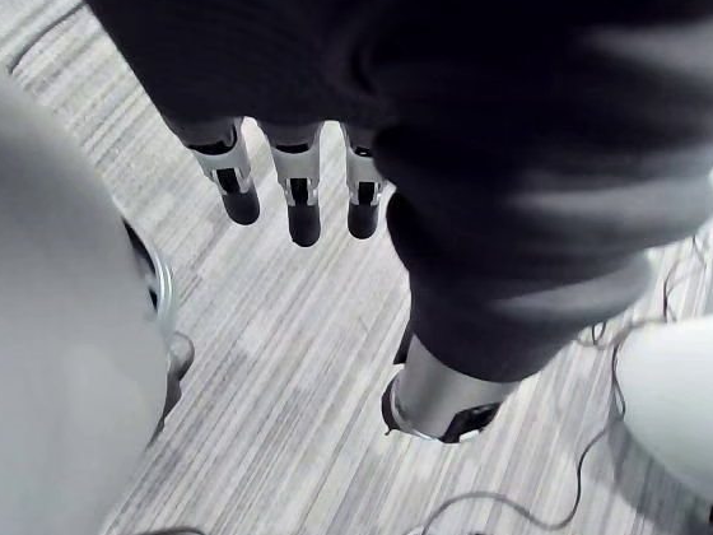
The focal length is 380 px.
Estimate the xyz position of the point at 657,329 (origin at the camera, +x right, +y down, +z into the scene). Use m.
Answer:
(0.785, 0.164, 1.026)

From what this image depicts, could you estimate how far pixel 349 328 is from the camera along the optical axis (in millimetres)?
686

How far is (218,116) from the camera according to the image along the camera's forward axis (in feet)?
0.304

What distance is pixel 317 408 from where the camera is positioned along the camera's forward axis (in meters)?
0.637

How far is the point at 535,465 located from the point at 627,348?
449 mm

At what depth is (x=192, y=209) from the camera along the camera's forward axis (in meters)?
0.589

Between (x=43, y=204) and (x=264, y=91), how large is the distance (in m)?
0.129

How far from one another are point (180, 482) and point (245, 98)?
0.609m

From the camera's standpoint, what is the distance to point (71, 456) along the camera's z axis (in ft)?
0.511

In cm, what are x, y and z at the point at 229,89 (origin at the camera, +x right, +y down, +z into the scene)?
(-2.6, -3.6, 8.1)

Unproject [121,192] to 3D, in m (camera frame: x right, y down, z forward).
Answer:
(-0.326, -0.102, 0.544)

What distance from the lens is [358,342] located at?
690mm

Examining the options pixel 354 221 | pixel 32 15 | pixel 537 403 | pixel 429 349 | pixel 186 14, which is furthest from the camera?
pixel 537 403

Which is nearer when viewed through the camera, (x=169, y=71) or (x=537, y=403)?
(x=169, y=71)

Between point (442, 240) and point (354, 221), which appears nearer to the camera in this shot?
point (442, 240)

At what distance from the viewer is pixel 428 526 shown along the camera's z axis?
0.705 meters

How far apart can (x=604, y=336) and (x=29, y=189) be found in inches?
46.75

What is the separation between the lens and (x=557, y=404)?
91.3cm

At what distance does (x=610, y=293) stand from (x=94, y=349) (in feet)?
0.634

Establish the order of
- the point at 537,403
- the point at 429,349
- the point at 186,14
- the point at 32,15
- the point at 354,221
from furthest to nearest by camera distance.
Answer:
the point at 537,403 > the point at 32,15 > the point at 354,221 > the point at 429,349 > the point at 186,14

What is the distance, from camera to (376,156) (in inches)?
2.71

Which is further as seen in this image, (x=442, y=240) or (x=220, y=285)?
(x=220, y=285)
